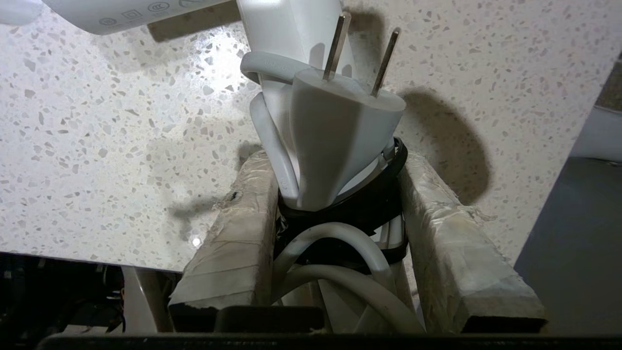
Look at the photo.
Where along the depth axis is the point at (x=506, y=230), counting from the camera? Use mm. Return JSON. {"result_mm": 233}
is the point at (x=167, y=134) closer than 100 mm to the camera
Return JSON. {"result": false}
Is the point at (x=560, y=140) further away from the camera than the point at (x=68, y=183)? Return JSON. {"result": true}
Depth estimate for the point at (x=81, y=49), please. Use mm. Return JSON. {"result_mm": 156}
